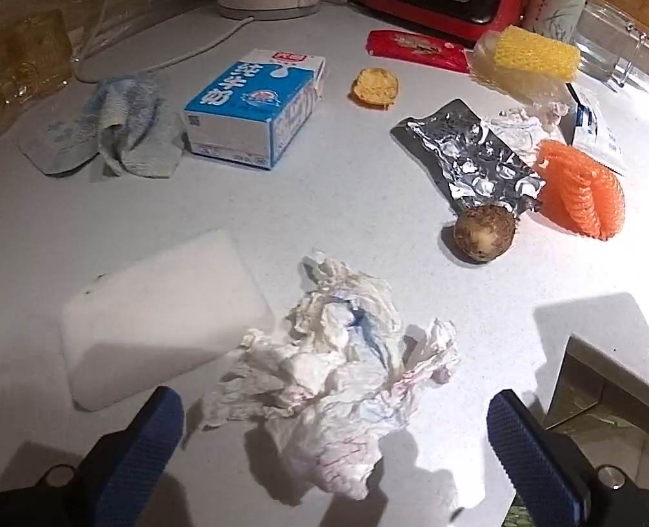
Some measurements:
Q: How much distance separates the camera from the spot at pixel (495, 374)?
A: 18.0 centimetres
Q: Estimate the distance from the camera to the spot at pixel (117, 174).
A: 25.4 centimetres
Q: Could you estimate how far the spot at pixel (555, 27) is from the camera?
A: 44.1 centimetres
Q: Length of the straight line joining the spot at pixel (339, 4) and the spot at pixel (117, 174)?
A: 45.0 centimetres
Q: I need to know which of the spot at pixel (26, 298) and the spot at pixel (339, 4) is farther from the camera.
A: the spot at pixel (339, 4)
